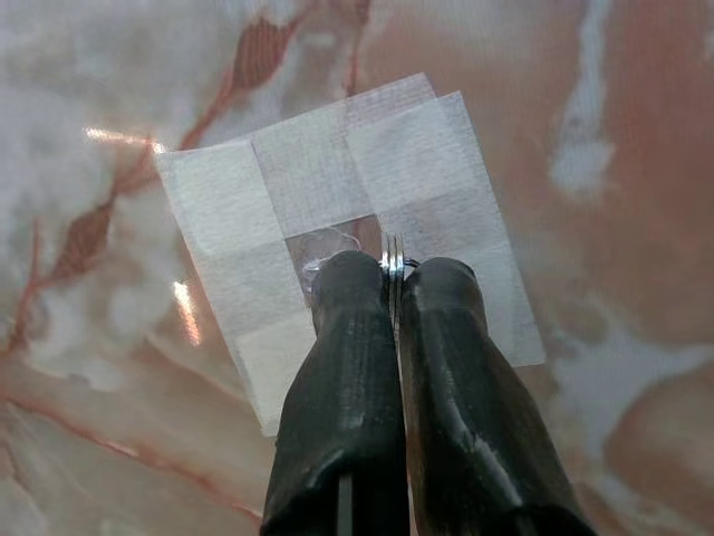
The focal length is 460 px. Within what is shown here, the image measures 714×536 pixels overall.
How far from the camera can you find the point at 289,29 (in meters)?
0.135

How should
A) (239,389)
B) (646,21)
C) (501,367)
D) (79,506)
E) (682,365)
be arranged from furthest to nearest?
(79,506)
(239,389)
(682,365)
(646,21)
(501,367)

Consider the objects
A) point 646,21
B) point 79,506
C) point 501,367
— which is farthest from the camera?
point 79,506

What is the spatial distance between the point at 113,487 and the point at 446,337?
0.202m

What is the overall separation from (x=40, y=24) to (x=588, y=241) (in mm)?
188

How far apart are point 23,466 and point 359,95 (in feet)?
0.744

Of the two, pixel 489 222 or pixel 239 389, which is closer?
pixel 489 222

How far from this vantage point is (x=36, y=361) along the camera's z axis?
0.636 ft

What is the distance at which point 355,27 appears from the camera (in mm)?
131

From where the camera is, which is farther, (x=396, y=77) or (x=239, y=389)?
(x=239, y=389)

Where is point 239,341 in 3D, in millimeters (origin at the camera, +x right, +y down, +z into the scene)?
(-44, 27, 168)

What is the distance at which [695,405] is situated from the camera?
14.5cm

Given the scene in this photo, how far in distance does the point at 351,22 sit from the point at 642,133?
87 millimetres

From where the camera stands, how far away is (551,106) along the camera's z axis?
4.99 inches

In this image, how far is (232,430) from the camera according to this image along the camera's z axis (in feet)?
0.595

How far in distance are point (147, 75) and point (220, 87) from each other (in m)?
0.026

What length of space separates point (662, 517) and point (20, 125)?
0.871 ft

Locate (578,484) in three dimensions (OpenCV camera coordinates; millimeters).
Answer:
(77, 75, 158)

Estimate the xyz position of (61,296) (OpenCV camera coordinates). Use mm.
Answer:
(-119, 11, 181)

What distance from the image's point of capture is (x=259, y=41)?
138 mm

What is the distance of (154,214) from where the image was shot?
0.162m

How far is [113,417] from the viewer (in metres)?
0.193

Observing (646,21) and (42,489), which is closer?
(646,21)
